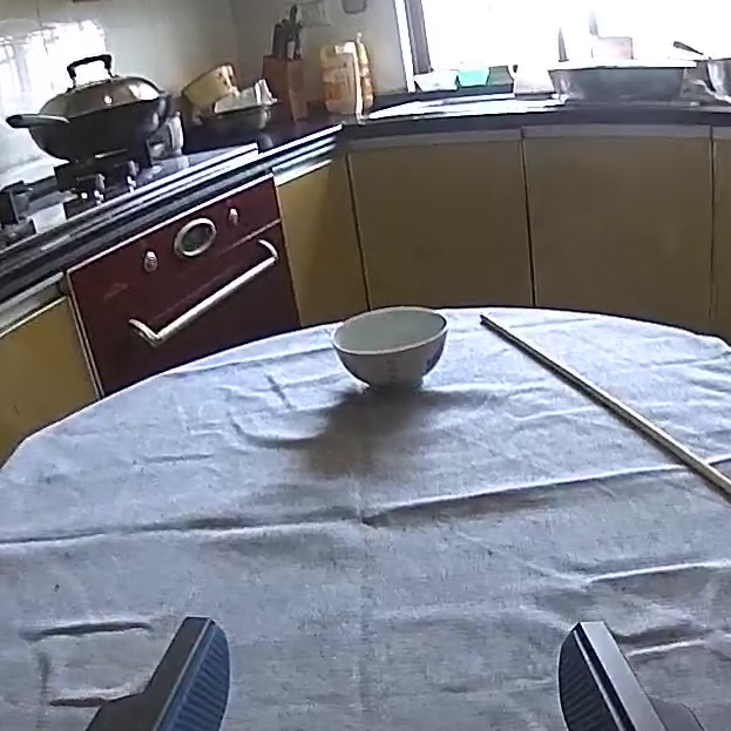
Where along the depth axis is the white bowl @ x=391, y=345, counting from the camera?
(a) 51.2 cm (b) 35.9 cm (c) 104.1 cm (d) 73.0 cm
(d) 73.0 cm
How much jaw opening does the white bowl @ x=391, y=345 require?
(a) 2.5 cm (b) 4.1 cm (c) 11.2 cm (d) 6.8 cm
(c) 11.2 cm
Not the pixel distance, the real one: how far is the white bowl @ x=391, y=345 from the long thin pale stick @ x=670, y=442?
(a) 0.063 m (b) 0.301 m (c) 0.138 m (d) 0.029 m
(b) 0.301 m
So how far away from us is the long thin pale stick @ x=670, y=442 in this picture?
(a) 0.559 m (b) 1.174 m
(a) 0.559 m
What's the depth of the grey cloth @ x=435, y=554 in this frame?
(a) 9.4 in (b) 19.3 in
(b) 19.3 in
